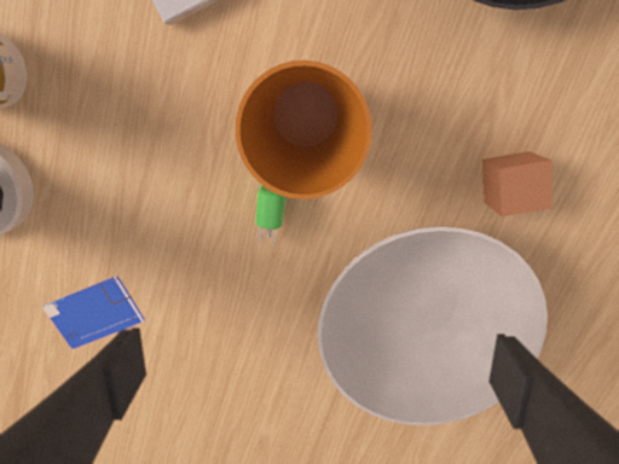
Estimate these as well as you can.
Q1. The cup: how do the jaws need to move on all three axes to get there (inches)?
A1. 0.5 inches to the left, 0.7 inches up and 11.3 inches forward to get there.

Q2. The surface at [213, 100]: how do the jaws need to move on all three axes to get there (inches)?
A2. 3.5 inches to the left, 1.6 inches up and 11.4 inches forward to get there.

Q3. How far are the tips of the gripper jaws from the card (inches)?
A3. 15.4 inches in a straight line.

Q4. What distance is the bowl at [427, 323] from the robot's fingertips (inches)?
A4. approx 13.7 inches

Q5. Which is nearer the gripper, the surface at [106, 218] or the plug?
A5. The plug is closer.

